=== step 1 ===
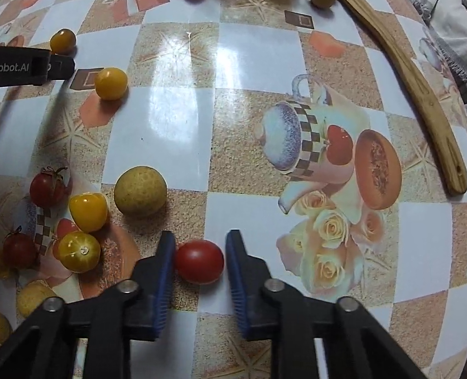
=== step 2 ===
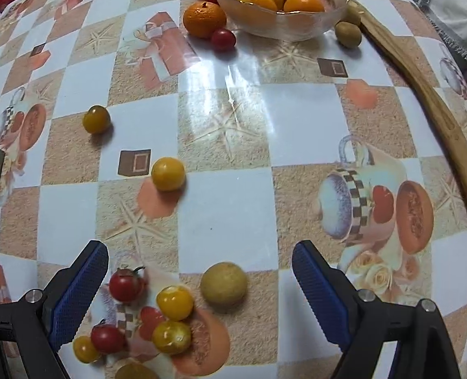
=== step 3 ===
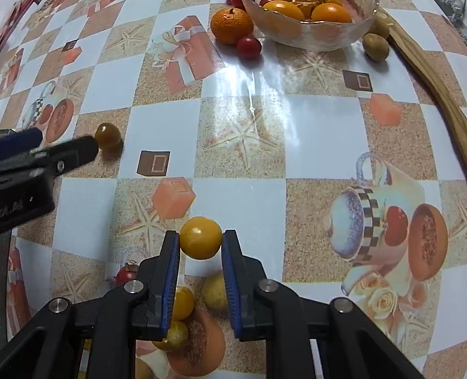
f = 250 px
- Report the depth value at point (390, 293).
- 13.2 centimeters
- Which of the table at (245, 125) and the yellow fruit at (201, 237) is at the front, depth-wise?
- the yellow fruit
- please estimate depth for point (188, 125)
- 18.2 centimeters
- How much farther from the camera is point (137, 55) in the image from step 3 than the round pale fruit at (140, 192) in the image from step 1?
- 10.1 centimeters
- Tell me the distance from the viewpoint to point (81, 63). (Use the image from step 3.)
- 22.6 centimeters
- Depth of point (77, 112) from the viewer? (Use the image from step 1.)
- 13.9 centimeters
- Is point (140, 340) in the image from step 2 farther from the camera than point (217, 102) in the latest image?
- no
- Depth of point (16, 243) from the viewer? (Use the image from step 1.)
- 10.2 centimeters
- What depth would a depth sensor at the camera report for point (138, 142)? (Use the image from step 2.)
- 17.2 centimeters
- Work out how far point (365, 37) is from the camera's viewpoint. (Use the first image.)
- 17.2 centimeters
